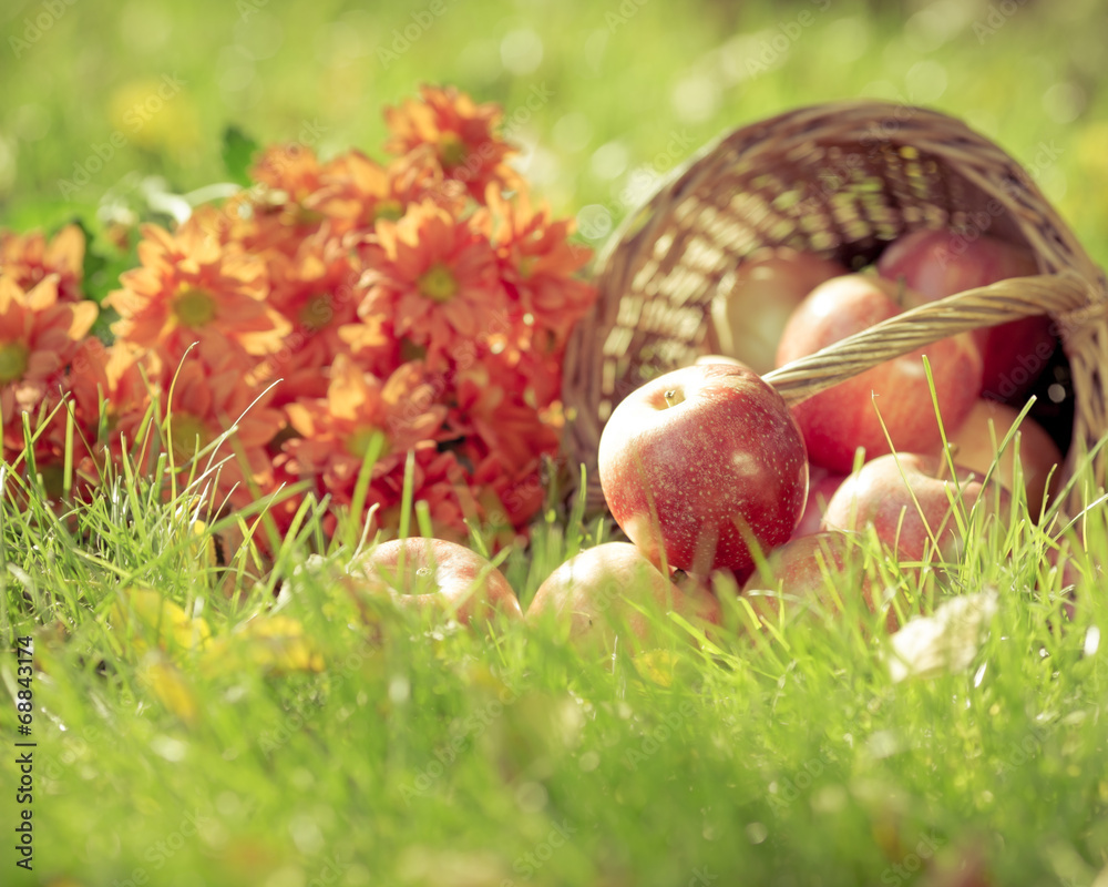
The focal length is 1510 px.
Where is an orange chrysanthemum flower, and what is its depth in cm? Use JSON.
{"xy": [195, 296], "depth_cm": 58.1}
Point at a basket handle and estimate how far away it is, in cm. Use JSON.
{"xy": [932, 329], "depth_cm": 53.4}
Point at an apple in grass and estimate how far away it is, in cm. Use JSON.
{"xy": [704, 468], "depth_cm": 51.8}
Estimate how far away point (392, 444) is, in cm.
57.3
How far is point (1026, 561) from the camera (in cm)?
49.2
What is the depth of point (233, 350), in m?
0.58
